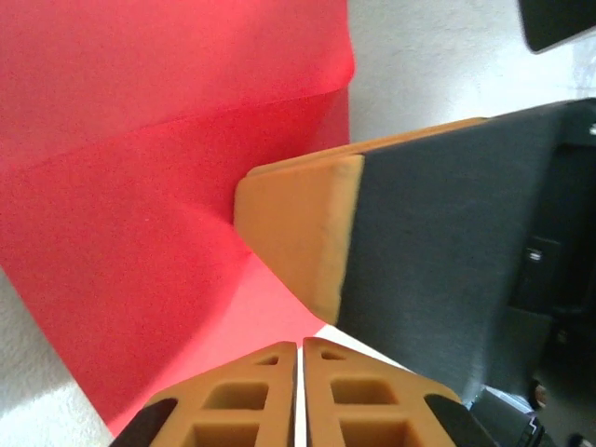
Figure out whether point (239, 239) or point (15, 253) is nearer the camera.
Point (15, 253)
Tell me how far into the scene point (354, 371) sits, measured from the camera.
7.2 cm
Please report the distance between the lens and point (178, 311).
9.8 cm
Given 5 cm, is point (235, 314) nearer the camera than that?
No
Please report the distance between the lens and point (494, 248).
6.7 cm
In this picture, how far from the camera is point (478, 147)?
6.4 cm
